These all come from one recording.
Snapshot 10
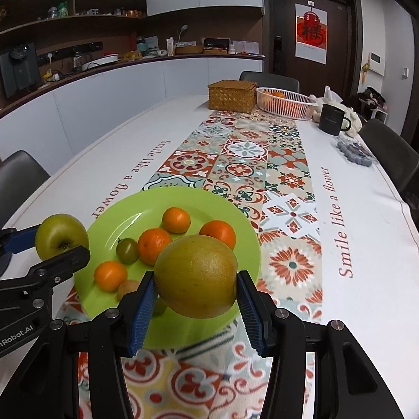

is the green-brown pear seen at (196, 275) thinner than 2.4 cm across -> no
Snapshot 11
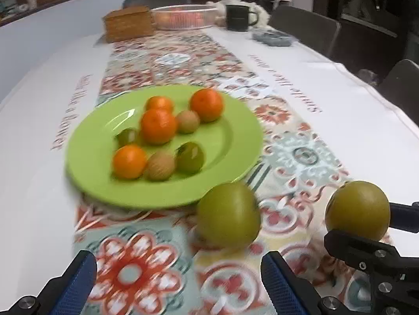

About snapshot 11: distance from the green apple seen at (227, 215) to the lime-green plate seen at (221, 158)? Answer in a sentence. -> The segment joining the green apple seen at (227, 215) and the lime-green plate seen at (221, 158) has a length of 9.8 cm.
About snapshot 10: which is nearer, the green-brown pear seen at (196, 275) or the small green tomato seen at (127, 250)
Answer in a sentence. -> For the green-brown pear seen at (196, 275) versus the small green tomato seen at (127, 250), closer to the camera is the green-brown pear.
